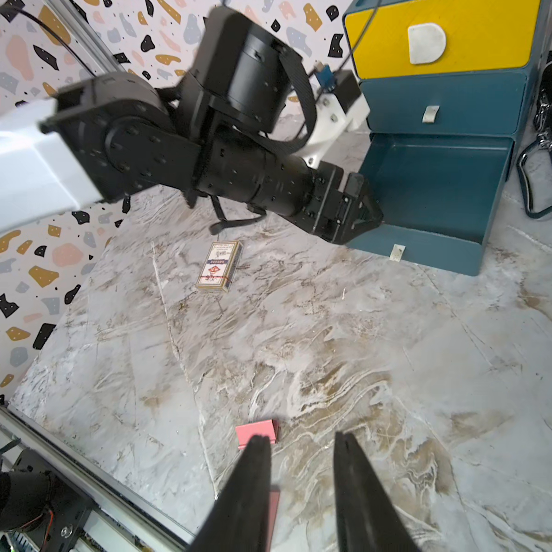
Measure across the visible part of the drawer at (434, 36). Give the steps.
Physical size ~ 16.0 cm
Endpoints: (364, 36), (533, 36)
Size in the image = 533 - 364 = 169 px
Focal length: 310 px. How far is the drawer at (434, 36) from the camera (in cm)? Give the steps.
Distance from the camera = focal length * physical size / size in the image = 310 * 16.0 / 169 = 29.3 cm
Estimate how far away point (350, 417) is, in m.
0.353
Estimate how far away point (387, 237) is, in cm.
39.5
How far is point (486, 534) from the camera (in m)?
0.267
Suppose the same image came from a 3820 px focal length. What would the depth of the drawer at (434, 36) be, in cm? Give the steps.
Distance from the camera = focal length * physical size / size in the image = 3820 * 16.0 / 169 = 361.7 cm
